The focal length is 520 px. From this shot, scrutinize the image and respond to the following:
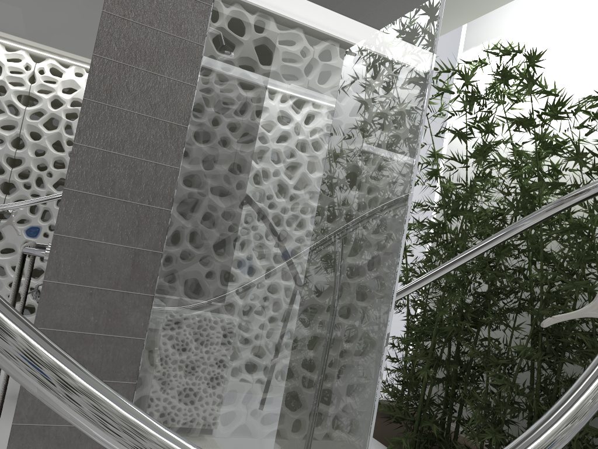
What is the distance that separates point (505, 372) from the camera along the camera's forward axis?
3925mm

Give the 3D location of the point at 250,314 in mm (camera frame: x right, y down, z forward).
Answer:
(-160, 299, 1718)

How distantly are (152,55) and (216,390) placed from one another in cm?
107

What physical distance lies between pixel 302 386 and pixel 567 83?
14.9 ft

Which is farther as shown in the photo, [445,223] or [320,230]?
[445,223]

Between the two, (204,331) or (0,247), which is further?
(0,247)

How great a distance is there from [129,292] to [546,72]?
16.7 ft

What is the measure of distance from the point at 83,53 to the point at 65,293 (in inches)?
185

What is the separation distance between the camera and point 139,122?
1565 mm

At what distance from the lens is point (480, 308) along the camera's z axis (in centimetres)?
462

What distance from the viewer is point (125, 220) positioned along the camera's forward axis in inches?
61.0

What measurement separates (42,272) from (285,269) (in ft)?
19.3

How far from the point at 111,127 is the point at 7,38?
16.2ft

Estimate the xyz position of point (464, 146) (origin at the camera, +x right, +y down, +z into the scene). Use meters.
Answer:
(1.97, -0.93, 6.17)

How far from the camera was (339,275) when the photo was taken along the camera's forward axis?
1857 millimetres

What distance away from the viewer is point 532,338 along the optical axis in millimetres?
4226

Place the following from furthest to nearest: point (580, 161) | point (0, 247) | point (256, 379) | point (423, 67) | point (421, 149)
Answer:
point (421, 149) → point (0, 247) → point (580, 161) → point (423, 67) → point (256, 379)

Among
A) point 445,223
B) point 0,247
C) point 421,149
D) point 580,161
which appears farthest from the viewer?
point 421,149

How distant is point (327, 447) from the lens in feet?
6.04

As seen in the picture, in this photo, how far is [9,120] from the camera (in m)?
5.51

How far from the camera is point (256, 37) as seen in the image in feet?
5.64

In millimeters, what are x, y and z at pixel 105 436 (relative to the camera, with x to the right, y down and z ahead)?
(-234, 256, 627)

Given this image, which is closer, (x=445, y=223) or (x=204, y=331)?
(x=204, y=331)
